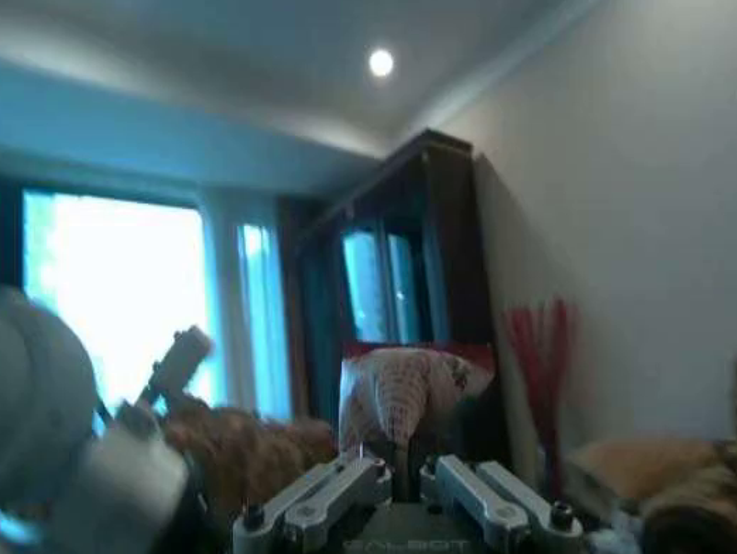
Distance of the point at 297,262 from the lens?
About 13.0 feet.
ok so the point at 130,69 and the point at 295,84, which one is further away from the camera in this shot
The point at 295,84.
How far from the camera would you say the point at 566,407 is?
About 7.7 feet.
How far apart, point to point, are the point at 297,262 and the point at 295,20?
About 5.8 feet.
